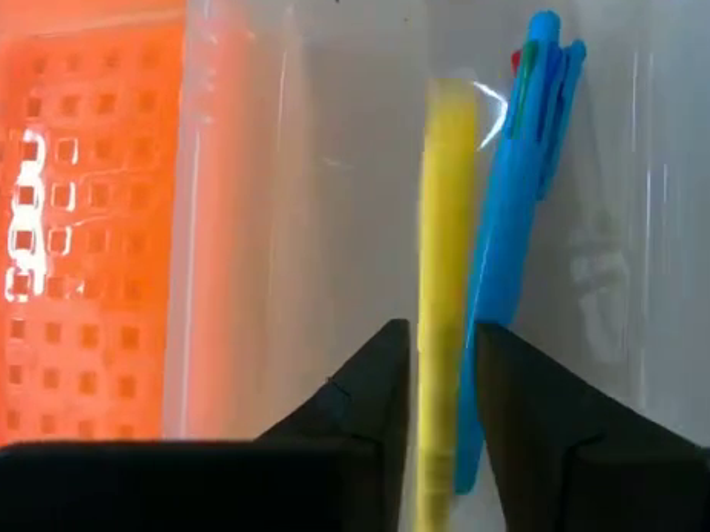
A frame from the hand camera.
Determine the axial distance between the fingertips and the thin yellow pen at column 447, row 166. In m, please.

Close to 0.06m.

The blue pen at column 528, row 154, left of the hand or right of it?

Right, no doubt.

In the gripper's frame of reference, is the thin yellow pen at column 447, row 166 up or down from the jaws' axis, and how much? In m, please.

You'd move 0.03m up.

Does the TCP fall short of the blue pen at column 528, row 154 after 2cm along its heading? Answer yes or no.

yes

